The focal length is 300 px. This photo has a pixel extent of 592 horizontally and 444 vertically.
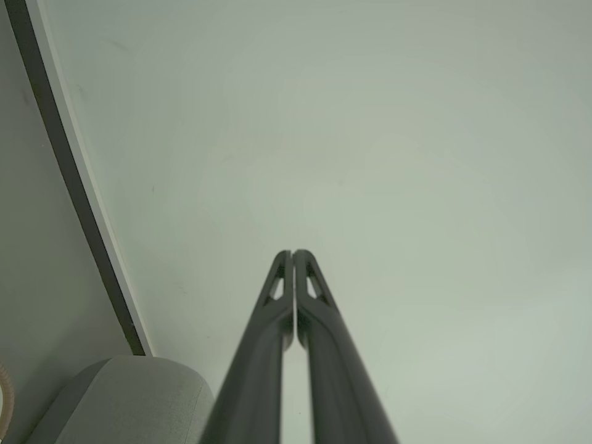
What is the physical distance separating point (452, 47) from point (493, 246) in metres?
0.457

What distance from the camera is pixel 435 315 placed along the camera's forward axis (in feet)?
2.721

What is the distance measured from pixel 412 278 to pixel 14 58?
968 mm

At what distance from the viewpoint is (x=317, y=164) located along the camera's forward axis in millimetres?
646

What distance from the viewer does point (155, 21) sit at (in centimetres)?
52.8

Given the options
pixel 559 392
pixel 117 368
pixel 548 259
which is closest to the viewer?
pixel 117 368

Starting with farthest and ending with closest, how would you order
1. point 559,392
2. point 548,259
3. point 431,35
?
point 559,392 → point 548,259 → point 431,35

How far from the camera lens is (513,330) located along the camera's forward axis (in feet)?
2.797

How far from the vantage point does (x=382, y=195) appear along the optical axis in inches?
26.57

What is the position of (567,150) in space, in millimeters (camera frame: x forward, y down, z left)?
(624, -149, -563)

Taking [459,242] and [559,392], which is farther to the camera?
[559,392]

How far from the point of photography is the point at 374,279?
0.778 m

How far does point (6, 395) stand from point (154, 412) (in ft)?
0.878

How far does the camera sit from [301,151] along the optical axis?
24.90 inches

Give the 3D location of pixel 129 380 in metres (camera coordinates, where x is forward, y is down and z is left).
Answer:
(0.615, 0.343, 0.360)

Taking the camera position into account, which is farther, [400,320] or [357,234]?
[400,320]

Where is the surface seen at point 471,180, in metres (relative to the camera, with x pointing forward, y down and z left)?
(0.657, -0.089, -0.378)

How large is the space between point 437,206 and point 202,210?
53.5 centimetres

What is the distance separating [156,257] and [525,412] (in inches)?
52.86

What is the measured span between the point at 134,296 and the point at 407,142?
31.32 inches

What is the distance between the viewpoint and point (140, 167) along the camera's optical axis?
0.648m

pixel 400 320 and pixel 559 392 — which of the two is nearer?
pixel 400 320

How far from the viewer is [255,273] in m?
0.774
